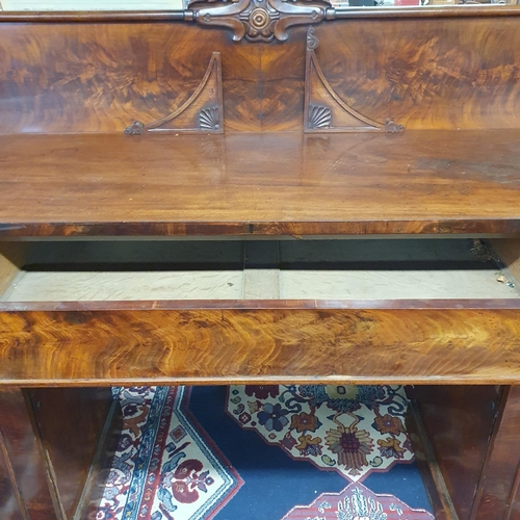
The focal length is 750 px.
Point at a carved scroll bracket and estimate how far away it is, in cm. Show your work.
Location: (332, 103)
Opposite edges: (307, 29), (359, 131)
Span in pixels = sqrt((359 - 307)**2 + (131 - 29)**2) = 114 px
Physical span ~ 28.0 cm
Depth = focal length * physical span / span in pixels = 750 * 28.0 / 114 = 184.2 cm
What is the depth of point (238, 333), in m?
1.464
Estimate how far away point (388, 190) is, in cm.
151.0
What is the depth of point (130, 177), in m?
1.588
